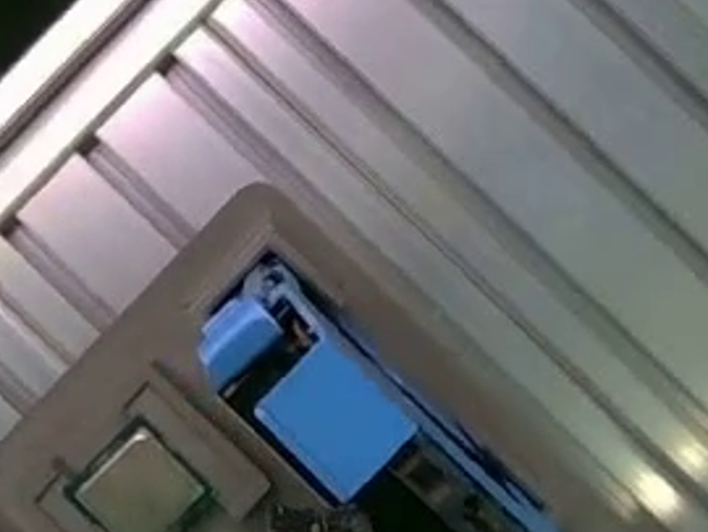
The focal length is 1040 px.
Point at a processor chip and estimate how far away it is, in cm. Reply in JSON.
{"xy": [140, 491], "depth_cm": 33.9}
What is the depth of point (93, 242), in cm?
36.3
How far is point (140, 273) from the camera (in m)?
0.362
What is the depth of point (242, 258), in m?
0.350
